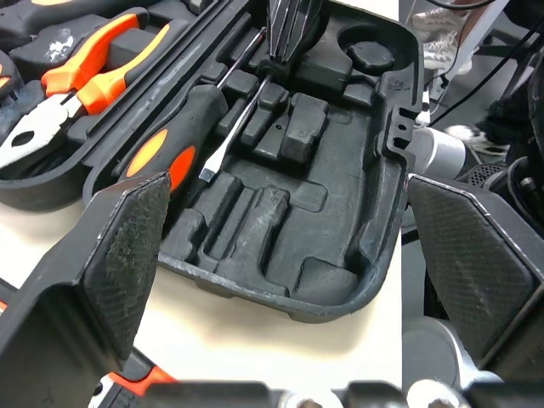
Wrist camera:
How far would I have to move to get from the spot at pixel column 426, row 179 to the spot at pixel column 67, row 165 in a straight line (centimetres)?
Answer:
about 15 centimetres
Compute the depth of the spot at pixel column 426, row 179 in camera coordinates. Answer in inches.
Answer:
about 4 inches
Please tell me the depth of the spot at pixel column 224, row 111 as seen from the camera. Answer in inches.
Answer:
about 8 inches
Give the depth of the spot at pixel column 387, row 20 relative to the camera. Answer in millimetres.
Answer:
about 252 millimetres
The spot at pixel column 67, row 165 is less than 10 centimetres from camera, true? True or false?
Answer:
false
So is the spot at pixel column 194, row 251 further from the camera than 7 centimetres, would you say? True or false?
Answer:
true
